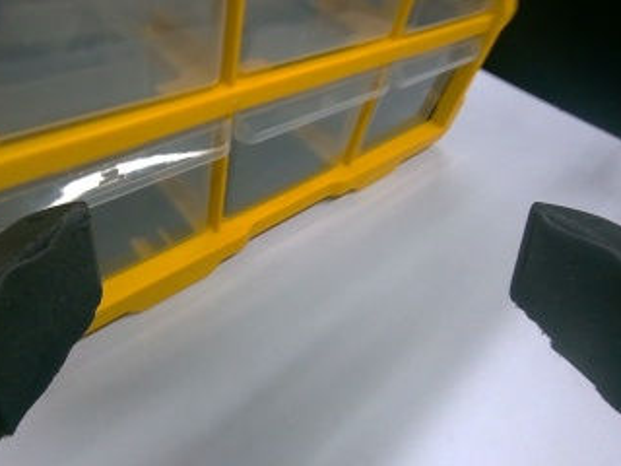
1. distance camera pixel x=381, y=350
Approximately 25.3 cm.
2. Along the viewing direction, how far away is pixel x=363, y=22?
Looks like 22.9 cm.
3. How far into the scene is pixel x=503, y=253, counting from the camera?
33.6 cm.
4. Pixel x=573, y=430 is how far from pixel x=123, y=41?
29.5 cm or so.
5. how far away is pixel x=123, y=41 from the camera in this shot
Roughly 13.9 cm from the viewpoint.
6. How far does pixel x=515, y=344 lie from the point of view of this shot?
About 27.9 cm from the camera.
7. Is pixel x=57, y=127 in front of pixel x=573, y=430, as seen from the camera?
Yes
